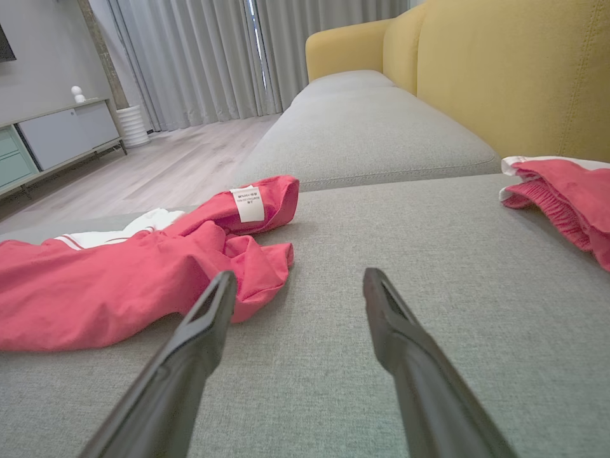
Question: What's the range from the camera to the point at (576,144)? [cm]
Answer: 50.1

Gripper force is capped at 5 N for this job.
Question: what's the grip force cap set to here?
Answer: The grip force is capped at 5 N.

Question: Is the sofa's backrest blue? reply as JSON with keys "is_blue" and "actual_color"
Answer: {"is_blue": false, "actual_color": "yellow"}

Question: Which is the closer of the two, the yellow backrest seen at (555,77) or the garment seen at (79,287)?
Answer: garment

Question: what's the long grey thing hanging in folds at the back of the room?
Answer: It's a curtain.

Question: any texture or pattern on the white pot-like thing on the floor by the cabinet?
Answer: It has horizontal ridges running around it.

